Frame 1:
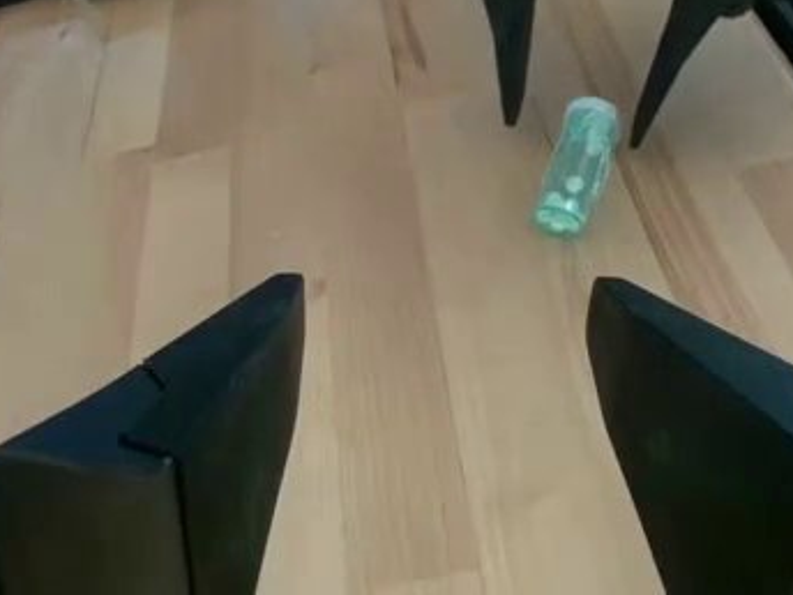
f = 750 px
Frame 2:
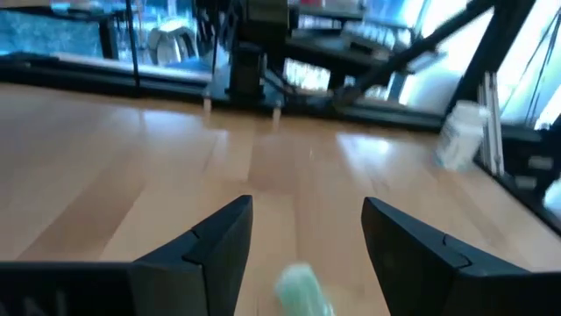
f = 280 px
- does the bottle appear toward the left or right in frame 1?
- Right
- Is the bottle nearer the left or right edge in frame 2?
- Right
